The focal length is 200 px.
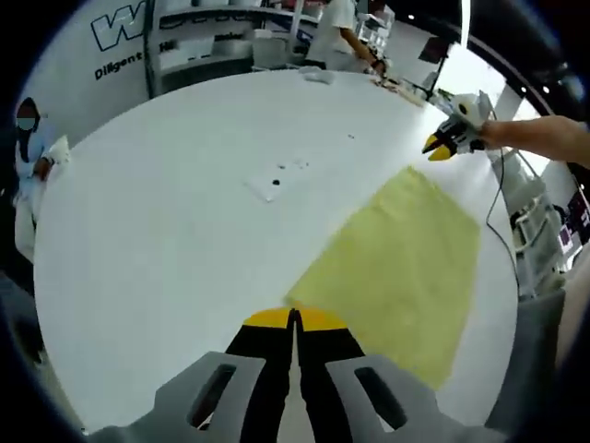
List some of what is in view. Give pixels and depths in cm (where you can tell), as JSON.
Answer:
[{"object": "person", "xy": [33, 148]}, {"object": "garment", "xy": [398, 267], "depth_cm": 21.3}, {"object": "white table", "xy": [157, 221], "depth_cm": 19.3}]

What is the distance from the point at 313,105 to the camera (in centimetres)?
46.6

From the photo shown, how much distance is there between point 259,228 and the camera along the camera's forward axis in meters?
0.216

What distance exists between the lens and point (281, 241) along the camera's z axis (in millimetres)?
211

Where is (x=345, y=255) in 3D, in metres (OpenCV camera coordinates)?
(0.051, 0.038, 0.211)

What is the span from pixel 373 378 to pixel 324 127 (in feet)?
1.404

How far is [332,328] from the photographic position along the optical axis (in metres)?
0.082

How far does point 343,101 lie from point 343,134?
0.266m

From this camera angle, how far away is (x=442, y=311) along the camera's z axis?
185mm

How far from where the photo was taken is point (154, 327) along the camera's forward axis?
12.8cm

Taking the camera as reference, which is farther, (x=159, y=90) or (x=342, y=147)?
(x=159, y=90)

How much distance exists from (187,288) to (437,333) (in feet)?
0.947

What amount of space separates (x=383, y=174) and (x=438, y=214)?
12.5 cm

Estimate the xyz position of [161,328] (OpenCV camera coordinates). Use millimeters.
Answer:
(-130, 101, 131)

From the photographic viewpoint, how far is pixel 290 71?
2.386 ft

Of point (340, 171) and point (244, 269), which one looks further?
point (340, 171)

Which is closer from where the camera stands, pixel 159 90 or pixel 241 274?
pixel 241 274

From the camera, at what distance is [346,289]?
7.40 inches
